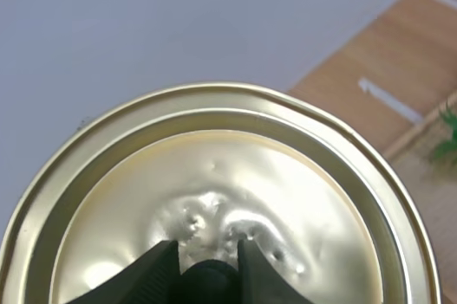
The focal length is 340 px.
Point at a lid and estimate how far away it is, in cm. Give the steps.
Position in the image: (208, 166)
Edge pixels: (23, 196), (429, 242)
Apparent size = sqrt((429 - 23)**2 + (242 - 196)**2) = 409 px
Real size ~ 16.6 cm
Distance from the camera = focal length * real size / apparent size = 340 * 16.6 / 409 = 13.8 cm
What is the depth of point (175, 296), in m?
0.11
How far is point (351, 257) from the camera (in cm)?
14.3
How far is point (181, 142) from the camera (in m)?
0.16
